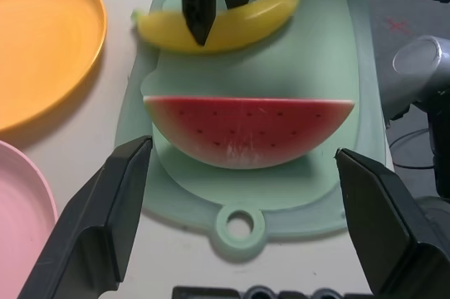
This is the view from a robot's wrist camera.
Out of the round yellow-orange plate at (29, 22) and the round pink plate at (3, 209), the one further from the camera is the round yellow-orange plate.
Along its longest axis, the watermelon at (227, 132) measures 10.9 cm.
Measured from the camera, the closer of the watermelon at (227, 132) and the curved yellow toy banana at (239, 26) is the watermelon.
